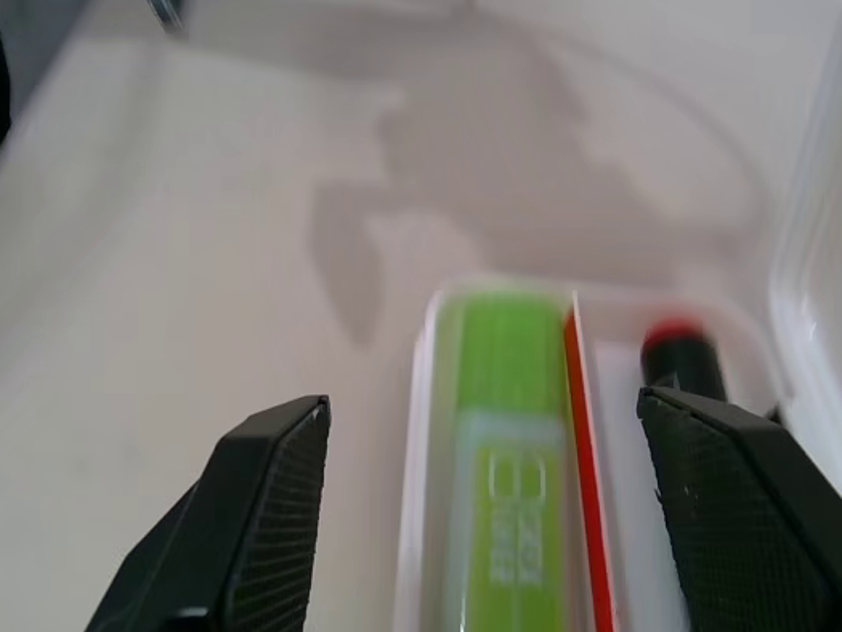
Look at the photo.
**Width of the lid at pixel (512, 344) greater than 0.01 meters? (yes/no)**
Yes

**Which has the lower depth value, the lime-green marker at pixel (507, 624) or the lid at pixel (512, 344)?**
The lime-green marker

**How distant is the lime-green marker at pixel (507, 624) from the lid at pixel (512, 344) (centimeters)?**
6.7 centimeters

